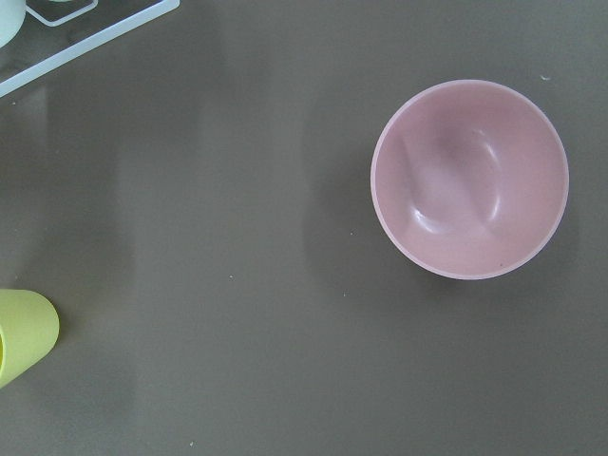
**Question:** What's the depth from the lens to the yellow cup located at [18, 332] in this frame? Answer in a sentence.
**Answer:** Looking through the camera, the yellow cup located at [18, 332] is about 28.6 centimetres away.

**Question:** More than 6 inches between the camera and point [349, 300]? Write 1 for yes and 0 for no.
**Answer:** 1

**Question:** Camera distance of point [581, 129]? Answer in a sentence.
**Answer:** The camera is separated from point [581, 129] by 35.5 centimetres.

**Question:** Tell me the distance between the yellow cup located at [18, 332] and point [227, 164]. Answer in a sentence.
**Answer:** The distance from the yellow cup located at [18, 332] to point [227, 164] is 18.4 centimetres.

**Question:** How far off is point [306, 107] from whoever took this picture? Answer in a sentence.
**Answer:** The range from the camera to point [306, 107] is 35.1 centimetres.

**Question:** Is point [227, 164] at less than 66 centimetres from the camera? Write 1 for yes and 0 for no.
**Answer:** 1

